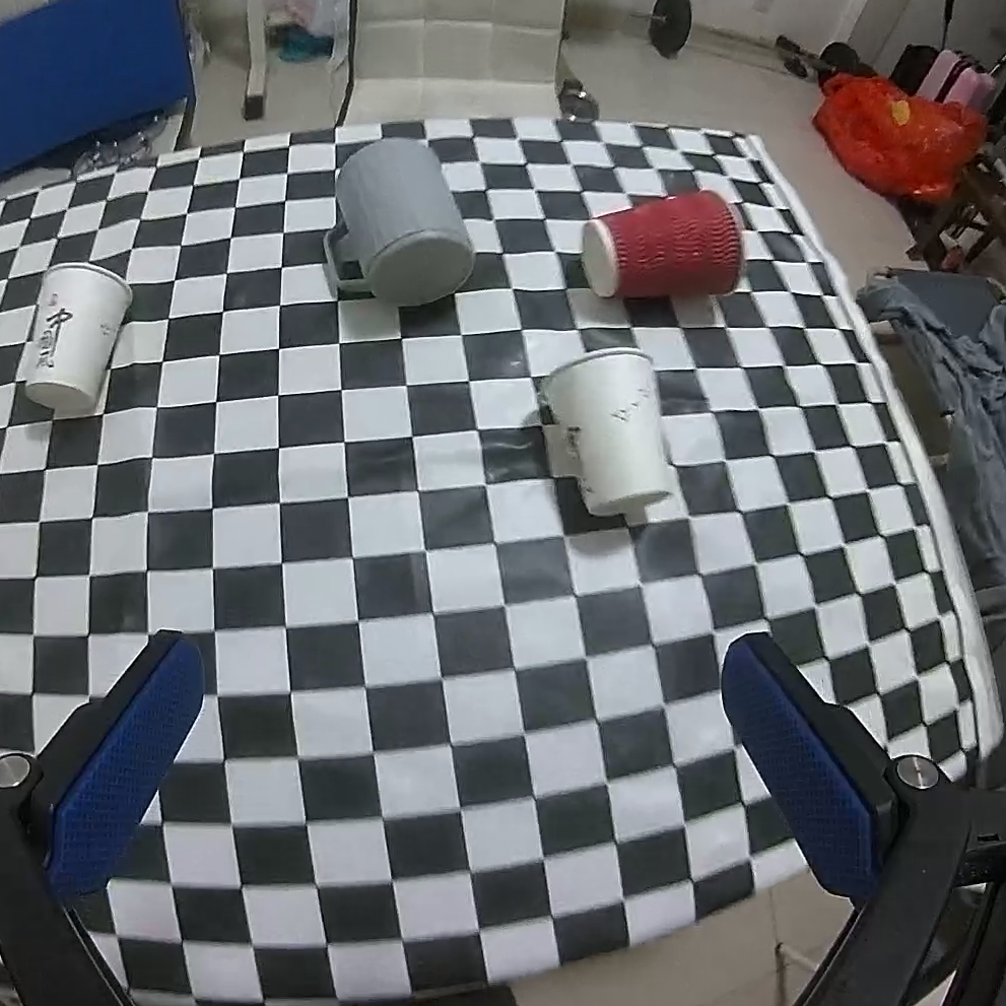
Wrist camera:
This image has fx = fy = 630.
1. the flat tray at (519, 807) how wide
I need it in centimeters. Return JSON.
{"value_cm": null}
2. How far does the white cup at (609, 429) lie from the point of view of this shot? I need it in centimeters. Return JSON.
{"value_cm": 34.5}
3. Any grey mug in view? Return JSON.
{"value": true}
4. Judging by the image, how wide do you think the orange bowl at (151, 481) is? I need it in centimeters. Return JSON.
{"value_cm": null}
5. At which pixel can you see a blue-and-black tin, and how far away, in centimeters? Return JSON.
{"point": null, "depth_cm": null}
